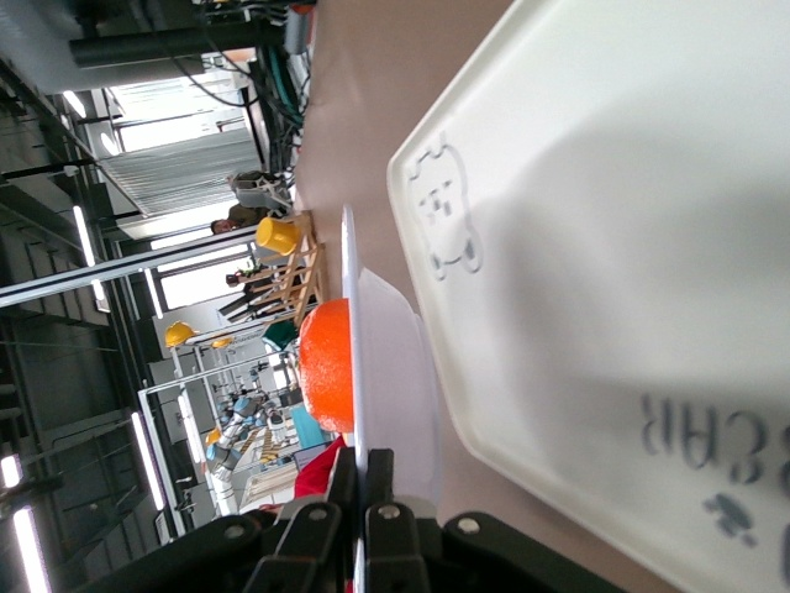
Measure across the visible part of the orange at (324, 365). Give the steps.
Physical size ≈ 6.8 cm
Edge pixels: (322, 303), (328, 431)
Apparent size = √((328 - 322)² + (431 - 303)²) = 128 px
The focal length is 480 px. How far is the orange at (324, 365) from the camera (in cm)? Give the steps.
Depth = focal length × physical size / apparent size = 480 × 6.8 / 128 = 25.5 cm
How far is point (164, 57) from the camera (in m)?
0.774
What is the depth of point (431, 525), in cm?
11.9
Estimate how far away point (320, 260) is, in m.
1.043
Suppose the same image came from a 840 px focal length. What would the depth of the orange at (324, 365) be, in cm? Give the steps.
Depth = focal length × physical size / apparent size = 840 × 6.8 / 128 = 44.6 cm
